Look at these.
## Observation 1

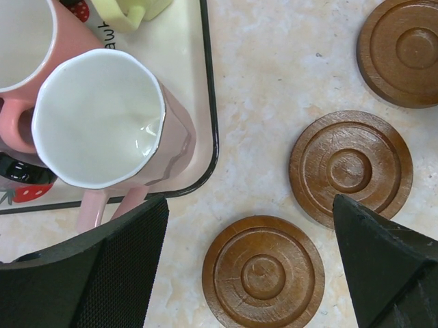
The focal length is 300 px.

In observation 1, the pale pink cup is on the left.
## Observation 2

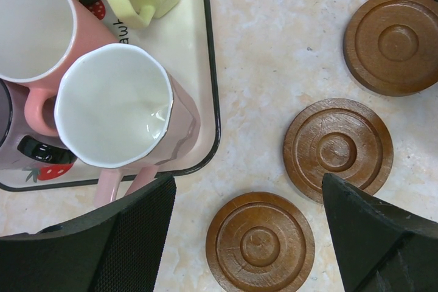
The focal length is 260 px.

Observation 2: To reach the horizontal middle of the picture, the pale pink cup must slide right.
